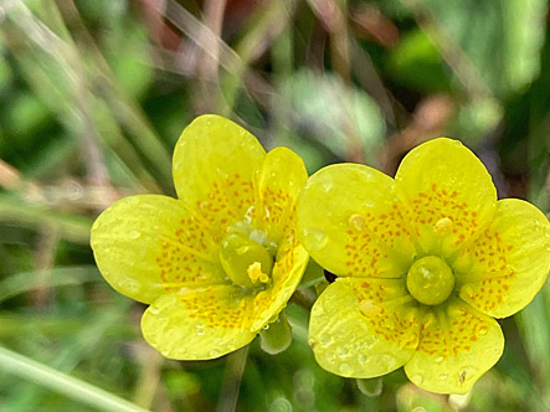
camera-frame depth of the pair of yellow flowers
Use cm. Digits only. 11
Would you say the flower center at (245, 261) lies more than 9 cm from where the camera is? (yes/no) Yes
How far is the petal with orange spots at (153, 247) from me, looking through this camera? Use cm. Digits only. 12
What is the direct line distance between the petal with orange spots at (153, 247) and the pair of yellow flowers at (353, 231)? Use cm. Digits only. 2
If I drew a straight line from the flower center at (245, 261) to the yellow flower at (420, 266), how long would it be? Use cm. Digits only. 2
